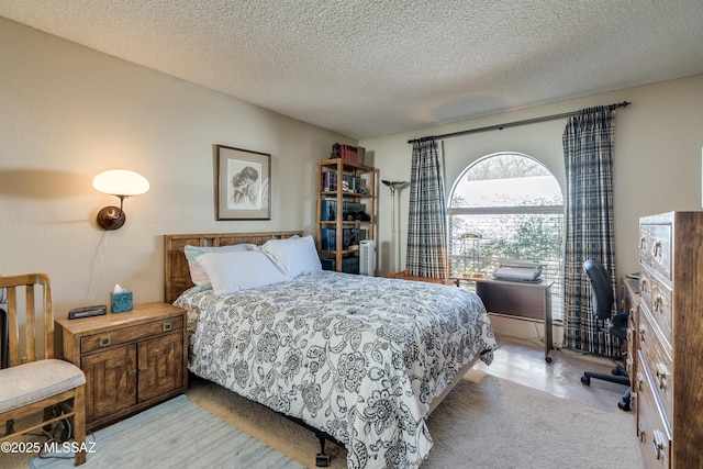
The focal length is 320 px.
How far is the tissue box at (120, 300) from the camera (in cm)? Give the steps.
Edges: (123, 290), (123, 312)
True span ≈ 16.3 cm
Apparent span = 312 - 290 = 22 px
Distance = focal length × true span / apparent span = 320 × 16.3 / 22 = 237.1 cm
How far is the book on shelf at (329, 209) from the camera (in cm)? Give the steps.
Edges: (328, 198), (328, 220)
True span ≈ 30.3 cm
Apparent span = 220 - 198 = 22 px
Distance = focal length × true span / apparent span = 320 × 30.3 / 22 = 440.7 cm
